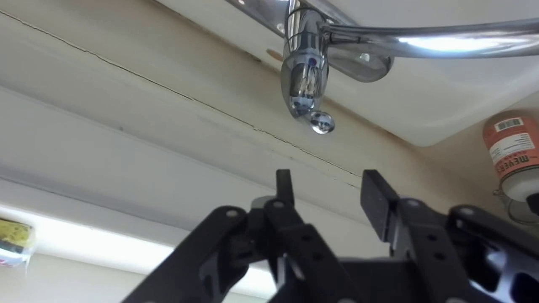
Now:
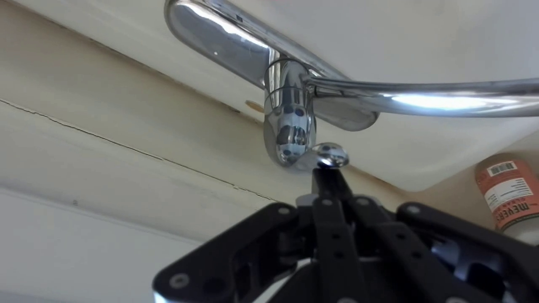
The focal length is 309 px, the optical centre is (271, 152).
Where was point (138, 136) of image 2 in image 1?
[171, 77]
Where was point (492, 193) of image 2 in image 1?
[496, 147]
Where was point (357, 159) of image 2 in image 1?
[368, 112]
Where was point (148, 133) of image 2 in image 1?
[180, 75]
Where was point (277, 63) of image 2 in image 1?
[297, 11]
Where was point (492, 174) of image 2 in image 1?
[498, 129]
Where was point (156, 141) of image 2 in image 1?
[186, 82]
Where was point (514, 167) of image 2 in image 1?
[521, 123]
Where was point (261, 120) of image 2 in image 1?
[279, 69]
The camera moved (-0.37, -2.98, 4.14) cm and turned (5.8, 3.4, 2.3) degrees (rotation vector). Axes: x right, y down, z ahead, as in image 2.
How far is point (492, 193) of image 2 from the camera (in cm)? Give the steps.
Match in image 1: (496, 147)
Lens distortion: small
With the camera's turn undone = (496, 147) rotated by (-5.8, -3.4, -2.3) degrees = (470, 170)
Shift in y = 170 - 193 = -23 px
Pixels from centre = 170 - 152 = 18 px
Depth = (focal length * move down - pixels from centre * move ahead) / shift = (309 * (-2.98) - 18 * 4.14) / (-23) = (-920.82 - 74.52) / (-23) = -995.34 / (-23) = 43.3 cm
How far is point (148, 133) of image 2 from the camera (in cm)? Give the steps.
Match in image 1: (180, 75)
Lens distortion: small
With the camera's turn undone = (180, 75) rotated by (-5.8, -3.4, -2.3) degrees = (159, 110)
Shift in y = 110 - 133 = -23 px
Pixels from centre = 110 - 152 = -42 px
Depth = (focal length * move down - pixels from centre * move ahead) / shift = (309 * (-2.98) - (-42) * 4.14) / (-23) = (-920.82 - (-173.88)) / (-23) = -746.94 / (-23) = 32.5 cm
